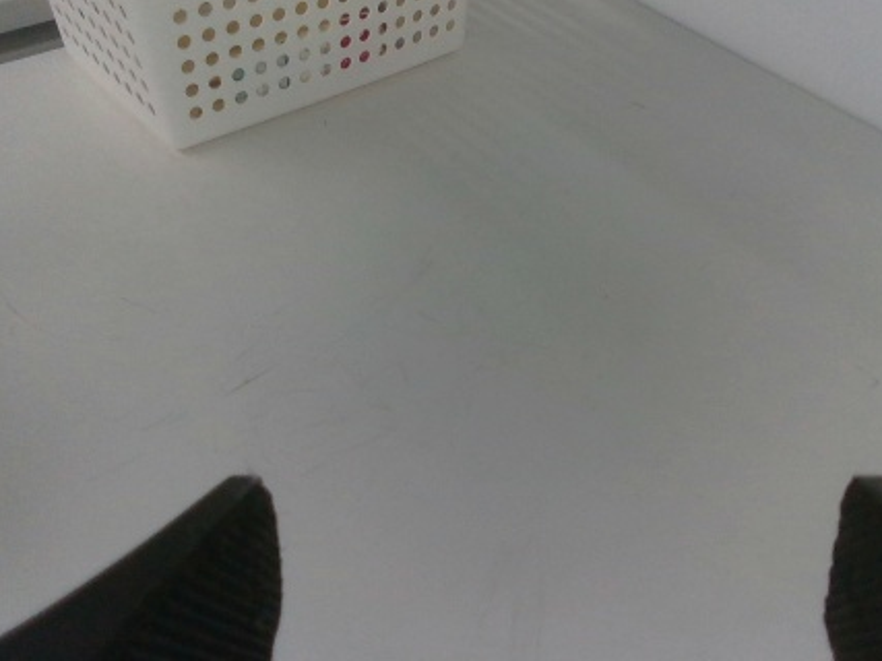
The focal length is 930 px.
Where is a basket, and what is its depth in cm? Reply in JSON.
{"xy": [234, 17], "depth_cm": 55.6}
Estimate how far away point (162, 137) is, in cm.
59.5
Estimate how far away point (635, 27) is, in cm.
74.8
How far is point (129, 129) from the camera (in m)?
0.608
